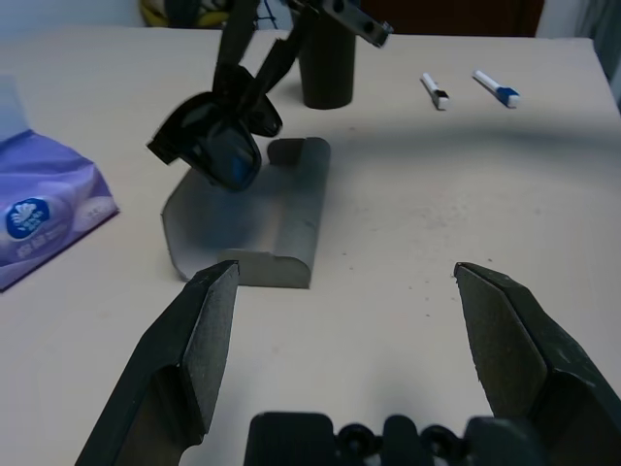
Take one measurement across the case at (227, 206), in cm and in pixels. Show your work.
Physical size ≈ 9.8 cm
Opposite edges: (166, 202), (322, 214)
Apparent size = sqrt((322 - 166)^2 + (214 - 202)^2) = 156 px
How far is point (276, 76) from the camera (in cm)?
22.3
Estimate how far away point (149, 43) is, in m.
0.780
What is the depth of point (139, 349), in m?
0.077
